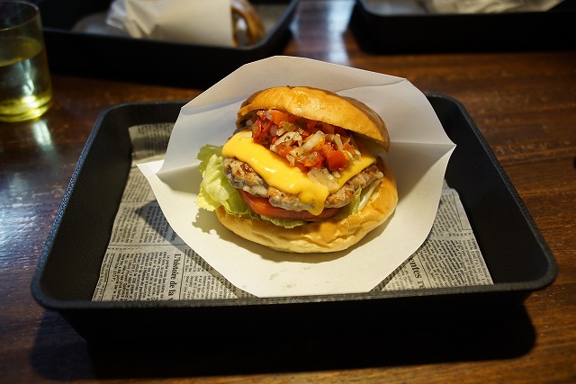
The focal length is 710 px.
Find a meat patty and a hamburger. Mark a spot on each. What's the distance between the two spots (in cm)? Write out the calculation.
Meat patty: at (292, 200), depth: about 41.3 cm
Hamburger: at (300, 171), depth: about 41.9 cm
Difference across the image: about 1.8 cm
Depth difference = 41.9 - 41.3 = 0.6 cm
Straight-line distance = sqrt(difference across the image^2 + depth difference^2) = sqrt(1.8^2 + 0.6^2) = 1.9 cm
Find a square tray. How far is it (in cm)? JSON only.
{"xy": [215, 318], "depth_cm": 37.0}
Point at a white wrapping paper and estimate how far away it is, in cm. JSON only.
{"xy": [307, 270], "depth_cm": 43.1}
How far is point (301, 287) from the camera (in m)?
0.42
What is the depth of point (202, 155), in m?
0.47
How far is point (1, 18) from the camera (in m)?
0.56
